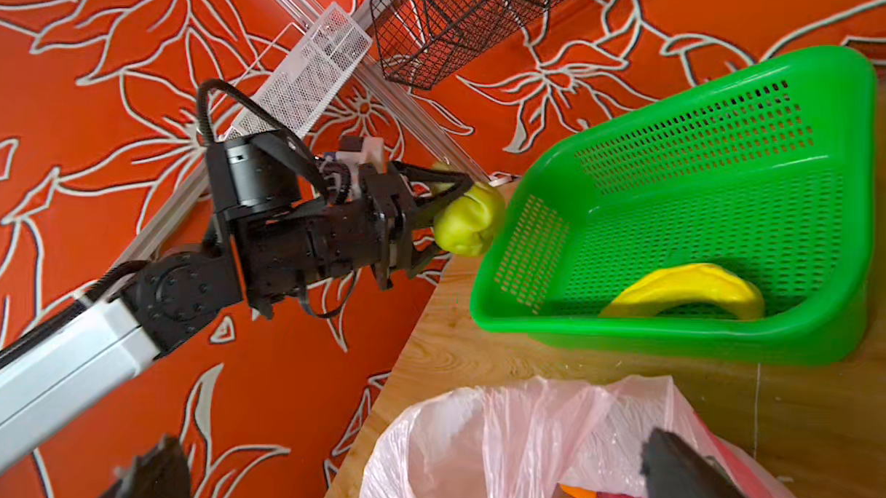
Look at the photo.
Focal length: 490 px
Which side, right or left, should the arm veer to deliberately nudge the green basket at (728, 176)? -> right
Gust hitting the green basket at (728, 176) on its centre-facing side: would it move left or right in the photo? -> right
